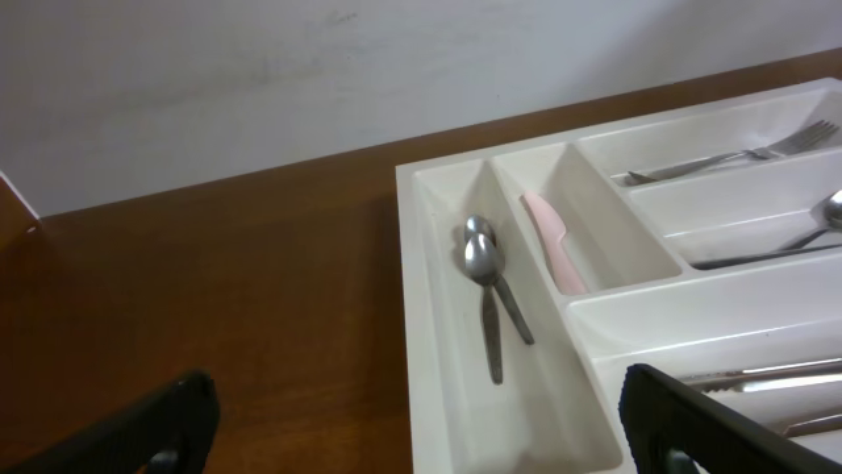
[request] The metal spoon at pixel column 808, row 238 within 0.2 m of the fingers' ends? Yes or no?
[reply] no
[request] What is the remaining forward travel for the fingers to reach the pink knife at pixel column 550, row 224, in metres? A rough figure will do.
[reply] around 0.28 m
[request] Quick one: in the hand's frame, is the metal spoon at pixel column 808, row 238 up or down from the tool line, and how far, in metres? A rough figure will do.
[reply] 0.07 m down
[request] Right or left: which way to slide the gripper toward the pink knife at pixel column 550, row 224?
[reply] right
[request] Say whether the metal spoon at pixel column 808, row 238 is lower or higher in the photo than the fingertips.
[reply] higher
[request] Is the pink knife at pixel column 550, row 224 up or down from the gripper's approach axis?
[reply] down
